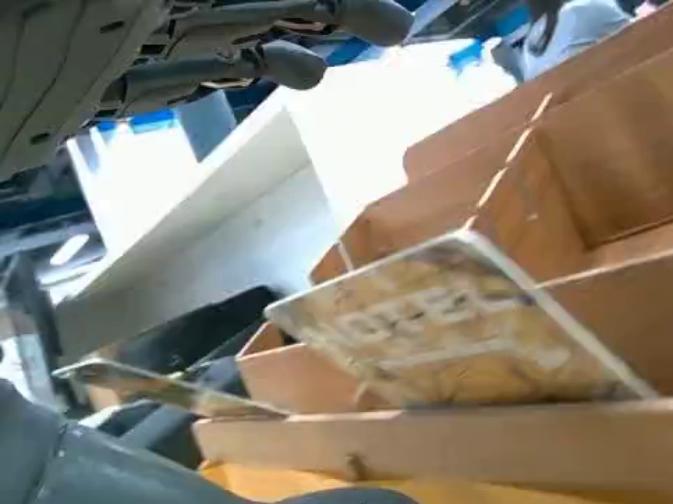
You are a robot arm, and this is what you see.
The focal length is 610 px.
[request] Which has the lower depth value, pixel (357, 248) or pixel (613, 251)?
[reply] pixel (613, 251)
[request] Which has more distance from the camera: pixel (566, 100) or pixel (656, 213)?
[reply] pixel (566, 100)
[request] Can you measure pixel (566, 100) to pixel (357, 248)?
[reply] 10.8 centimetres
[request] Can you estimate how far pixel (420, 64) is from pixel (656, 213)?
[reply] 41.1 centimetres
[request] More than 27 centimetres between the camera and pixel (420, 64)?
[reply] yes
